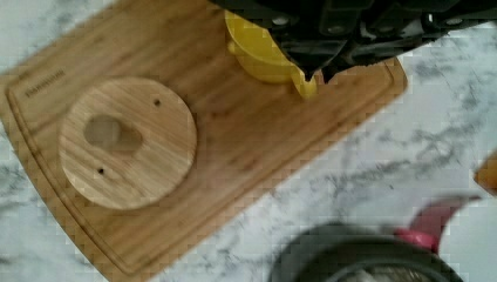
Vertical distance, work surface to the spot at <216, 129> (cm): 1.6
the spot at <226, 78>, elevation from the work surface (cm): 1.6
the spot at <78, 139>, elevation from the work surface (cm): 4.1
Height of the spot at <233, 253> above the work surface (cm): 0.0
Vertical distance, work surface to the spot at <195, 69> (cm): 1.5
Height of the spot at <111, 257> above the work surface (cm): 1.7
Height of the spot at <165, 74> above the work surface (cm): 1.5
